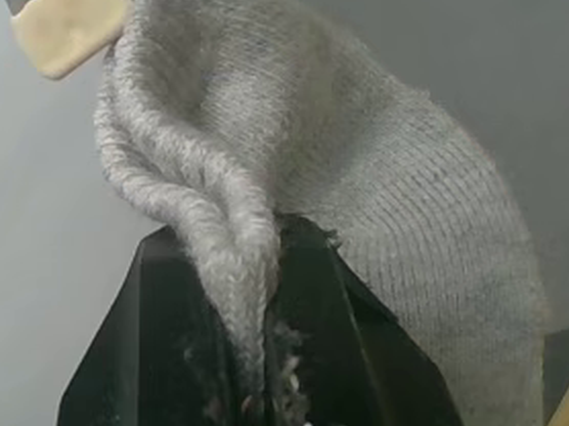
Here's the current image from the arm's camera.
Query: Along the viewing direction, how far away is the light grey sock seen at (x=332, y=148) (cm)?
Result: 11.6 cm.
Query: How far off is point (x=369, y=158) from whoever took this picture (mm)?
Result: 117 mm.
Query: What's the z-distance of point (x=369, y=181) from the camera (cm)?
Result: 11.4 cm.
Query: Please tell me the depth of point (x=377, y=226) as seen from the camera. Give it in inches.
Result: 4.3 in.
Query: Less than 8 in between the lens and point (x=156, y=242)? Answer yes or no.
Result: Yes.
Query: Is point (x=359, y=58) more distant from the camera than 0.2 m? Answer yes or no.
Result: No.
